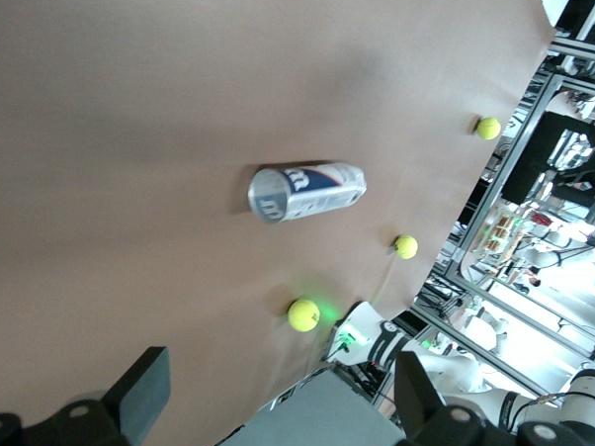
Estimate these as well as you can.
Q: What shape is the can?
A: The can is a cylinder.
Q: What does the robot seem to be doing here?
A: It seems to be looking over some objects on a table, perhaps to pick one up, but its gripper isn't holding anything yet.
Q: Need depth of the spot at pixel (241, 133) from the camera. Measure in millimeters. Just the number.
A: 486
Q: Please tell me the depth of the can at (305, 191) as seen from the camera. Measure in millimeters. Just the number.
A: 547
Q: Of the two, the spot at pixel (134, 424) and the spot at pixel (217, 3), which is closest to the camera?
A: spot at pixel (134, 424)
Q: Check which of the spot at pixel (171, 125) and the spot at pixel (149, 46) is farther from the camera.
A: spot at pixel (171, 125)
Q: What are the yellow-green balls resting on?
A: They are resting on the tan tabletop.
